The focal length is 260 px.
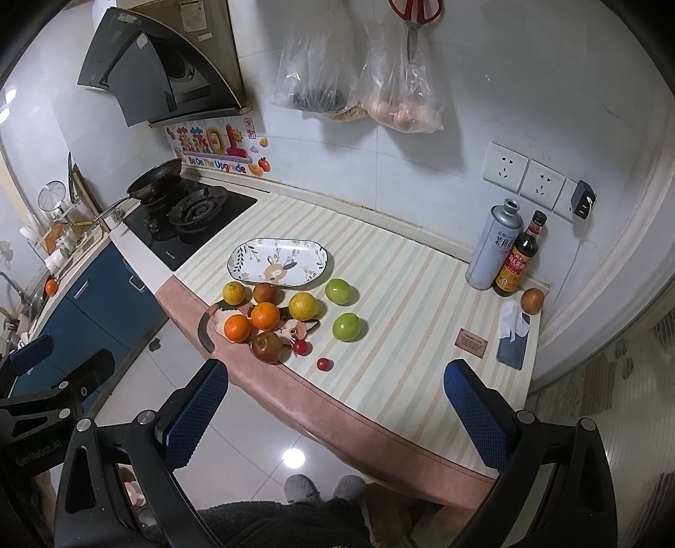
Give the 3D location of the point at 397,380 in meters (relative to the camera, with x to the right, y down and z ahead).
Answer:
(0.124, 0.187, 0.487)

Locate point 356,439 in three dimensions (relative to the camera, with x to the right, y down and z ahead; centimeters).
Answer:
(3.9, 28.1, 42.1)

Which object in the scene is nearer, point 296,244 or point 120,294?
point 296,244

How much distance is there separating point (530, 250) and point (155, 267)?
1086 mm

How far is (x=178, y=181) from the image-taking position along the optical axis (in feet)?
3.303

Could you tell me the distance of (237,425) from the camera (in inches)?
44.50

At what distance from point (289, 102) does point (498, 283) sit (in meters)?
0.658

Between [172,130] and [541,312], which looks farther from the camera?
[172,130]

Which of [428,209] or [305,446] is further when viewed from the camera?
[305,446]

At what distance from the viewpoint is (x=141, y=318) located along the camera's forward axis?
132.3 centimetres

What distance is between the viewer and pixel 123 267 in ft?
3.571

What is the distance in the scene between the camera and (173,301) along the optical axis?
0.646 metres

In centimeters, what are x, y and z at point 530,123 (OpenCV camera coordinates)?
(37.5, -31.5, 31.8)

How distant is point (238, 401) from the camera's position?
120.8 centimetres

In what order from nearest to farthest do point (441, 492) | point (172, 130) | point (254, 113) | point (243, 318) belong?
1. point (441, 492)
2. point (243, 318)
3. point (254, 113)
4. point (172, 130)

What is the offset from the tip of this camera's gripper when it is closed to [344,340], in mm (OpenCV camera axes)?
(18, 74, 402)

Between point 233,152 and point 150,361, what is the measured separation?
1.386 metres

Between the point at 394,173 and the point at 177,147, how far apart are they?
1.216m

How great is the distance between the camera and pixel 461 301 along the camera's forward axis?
1.922 ft

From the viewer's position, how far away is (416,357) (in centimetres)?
51.3

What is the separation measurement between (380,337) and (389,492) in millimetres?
715

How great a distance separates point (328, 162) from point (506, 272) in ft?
1.860

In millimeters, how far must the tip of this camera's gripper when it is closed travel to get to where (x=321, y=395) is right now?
393

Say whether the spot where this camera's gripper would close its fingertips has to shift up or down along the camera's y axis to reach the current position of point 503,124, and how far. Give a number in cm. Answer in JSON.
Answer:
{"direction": "up", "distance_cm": 35.7}

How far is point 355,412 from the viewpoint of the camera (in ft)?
1.494

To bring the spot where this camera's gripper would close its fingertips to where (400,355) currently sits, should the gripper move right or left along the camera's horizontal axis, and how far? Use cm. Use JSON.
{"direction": "right", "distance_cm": 13.6}

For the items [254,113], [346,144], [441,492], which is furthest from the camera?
[254,113]
